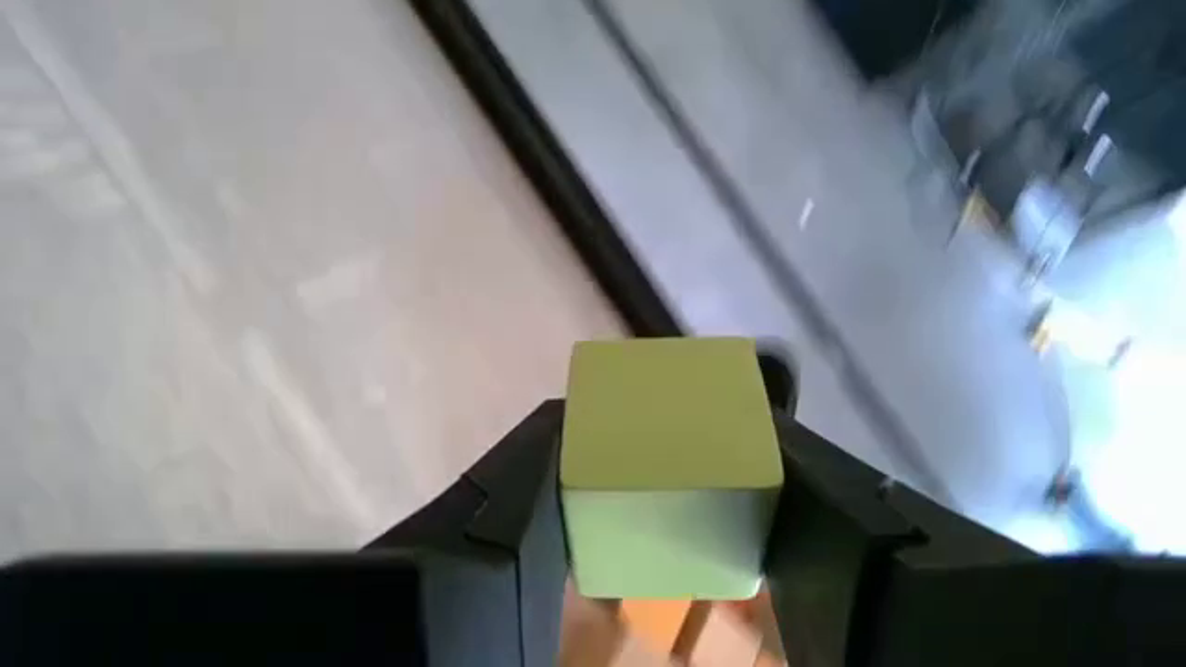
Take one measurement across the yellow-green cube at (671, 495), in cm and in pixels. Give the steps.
Physical size ≈ 4.1 cm
Edges: (671, 339), (671, 597)
Size in pixels = 597 - 339 = 258 px
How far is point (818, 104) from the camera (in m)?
2.229
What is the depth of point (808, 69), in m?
2.285
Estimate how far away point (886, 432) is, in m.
1.829
